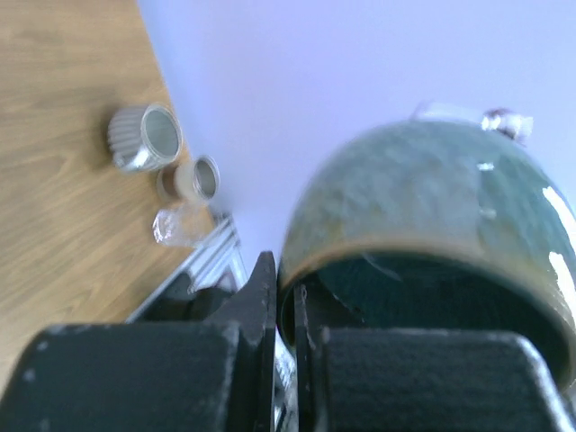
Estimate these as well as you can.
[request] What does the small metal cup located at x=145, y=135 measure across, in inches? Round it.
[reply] 4 inches
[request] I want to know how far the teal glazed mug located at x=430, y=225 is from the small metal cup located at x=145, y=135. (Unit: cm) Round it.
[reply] 51 centimetres
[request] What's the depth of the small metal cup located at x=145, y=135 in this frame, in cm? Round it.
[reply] 51 centimetres
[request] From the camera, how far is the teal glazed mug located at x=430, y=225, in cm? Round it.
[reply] 9 centimetres
